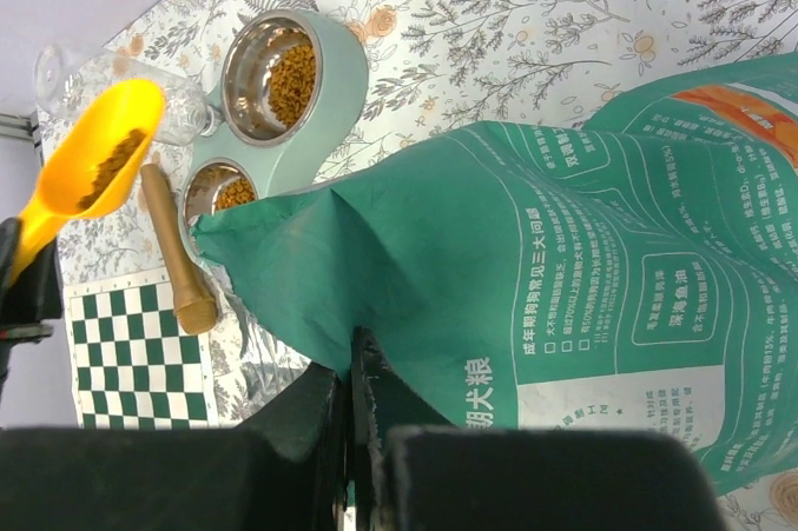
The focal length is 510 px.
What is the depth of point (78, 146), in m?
0.37
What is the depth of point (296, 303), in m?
0.12
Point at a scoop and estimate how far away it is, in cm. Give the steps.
Position in the image: (125, 111)
Edges: (49, 157), (116, 208)
Size in pixels = √((116 − 49)² + (208 − 157)²) = 84 px
True size ≈ 6.3 cm
Depth = focal length × true size / size in pixels = 510 × 6.3 / 84 = 38.2 cm
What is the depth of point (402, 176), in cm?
15.1
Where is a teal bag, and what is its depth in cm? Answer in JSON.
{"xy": [589, 279], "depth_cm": 15.7}
